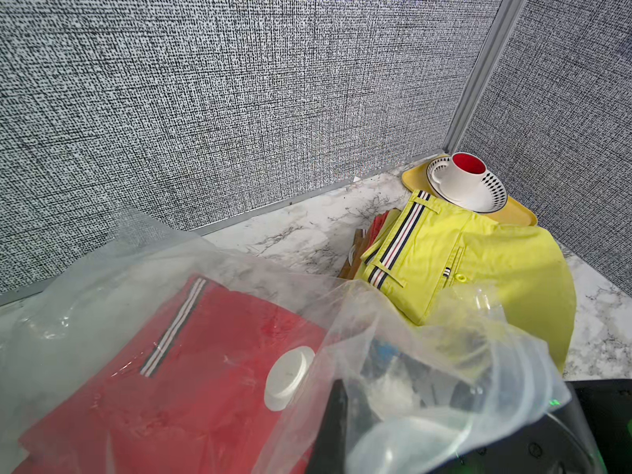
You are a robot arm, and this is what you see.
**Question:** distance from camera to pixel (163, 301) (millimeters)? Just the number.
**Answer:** 433

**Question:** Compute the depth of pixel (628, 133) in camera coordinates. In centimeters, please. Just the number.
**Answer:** 46.7

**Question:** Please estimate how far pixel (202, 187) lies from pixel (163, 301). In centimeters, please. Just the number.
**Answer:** 20.0

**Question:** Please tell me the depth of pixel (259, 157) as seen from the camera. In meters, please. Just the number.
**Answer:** 0.539

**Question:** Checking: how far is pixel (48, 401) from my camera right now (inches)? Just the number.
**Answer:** 13.7

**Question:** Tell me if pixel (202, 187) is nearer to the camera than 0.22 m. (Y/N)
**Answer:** N

